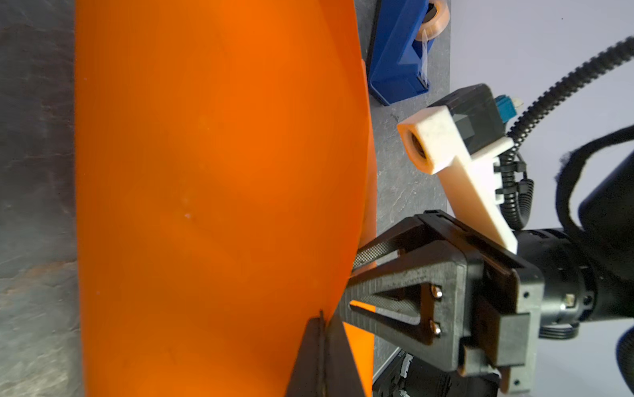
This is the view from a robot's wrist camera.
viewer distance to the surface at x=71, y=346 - 15.4 centimeters
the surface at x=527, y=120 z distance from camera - 15.5 centimeters
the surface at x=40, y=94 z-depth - 13.4 centimeters
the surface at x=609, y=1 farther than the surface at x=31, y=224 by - 33.1 centimeters
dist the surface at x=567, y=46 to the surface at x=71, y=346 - 80.5 centimeters
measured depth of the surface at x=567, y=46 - 51.1 centimeters
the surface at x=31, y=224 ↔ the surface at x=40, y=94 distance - 6.1 centimeters
